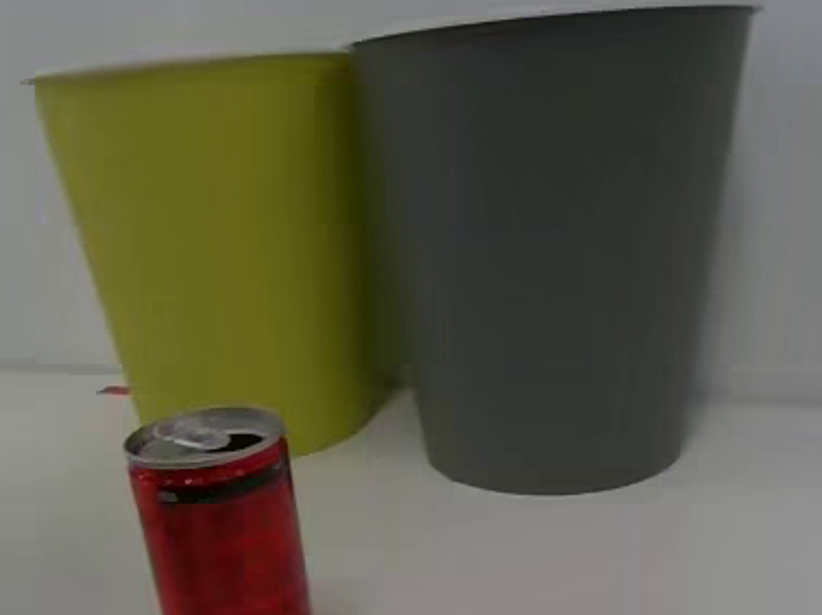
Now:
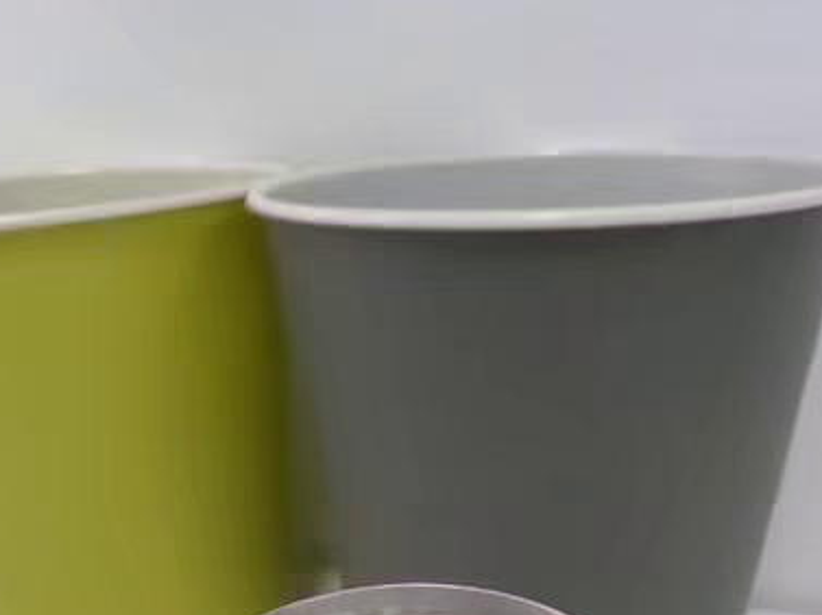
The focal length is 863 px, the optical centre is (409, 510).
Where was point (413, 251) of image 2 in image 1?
[440, 43]
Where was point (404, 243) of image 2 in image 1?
[435, 38]
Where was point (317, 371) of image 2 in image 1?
[385, 154]
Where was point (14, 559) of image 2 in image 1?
[178, 311]
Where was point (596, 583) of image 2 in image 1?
[567, 286]
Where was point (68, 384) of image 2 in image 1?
[222, 175]
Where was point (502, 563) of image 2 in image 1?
[504, 272]
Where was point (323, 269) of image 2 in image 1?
[388, 70]
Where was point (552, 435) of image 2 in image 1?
[531, 168]
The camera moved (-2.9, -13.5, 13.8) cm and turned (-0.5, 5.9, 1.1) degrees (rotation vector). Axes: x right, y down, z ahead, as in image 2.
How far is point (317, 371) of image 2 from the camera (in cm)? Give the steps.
Same point in image 1: (385, 154)
Lens distortion: small
Without the rotation = (385, 154) rotated by (0.5, -5.9, -1.1) degrees = (288, 143)
Disparity in y = 143 - 371 = -228 px
Pixels from centre = 143 - 510 = -367 px
Depth = (focal length * move down - pixels from centre * move ahead) / disparity = (863 * (-13.5) - (-367) * 13.8) / (-228) = (-11650.5 - (-5064.6)) / (-228) = -6585.9 / (-228) = 28.9 cm
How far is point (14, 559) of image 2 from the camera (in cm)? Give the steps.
Same point in image 1: (178, 311)
Lens distortion: small
Without the rotation = (178, 311) rotated by (0.5, -5.9, -1.1) degrees = (75, 302)
Disparity in y = 302 - 559 = -257 px
Pixels from centre = 302 - 510 = -208 px
Depth = (focal length * move down - pixels from centre * move ahead) / disparity = (863 * (-13.5) - (-208) * 13.8) / (-257) = (-11650.5 - (-2870.4)) / (-257) = -8780.1 / (-257) = 34.2 cm
